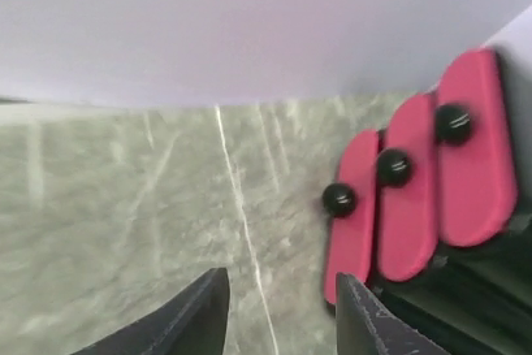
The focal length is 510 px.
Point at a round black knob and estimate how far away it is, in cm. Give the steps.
Pixel: (452, 118)
Opposite edges: (453, 104), (453, 144)
Size in pixels = 144 - 104 = 40 px
True size ≈ 2.6 cm
Depth = focal length × true size / size in pixels = 510 × 2.6 / 40 = 33.1 cm
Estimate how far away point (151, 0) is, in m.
0.31
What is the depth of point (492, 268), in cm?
30.4
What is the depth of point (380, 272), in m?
0.36
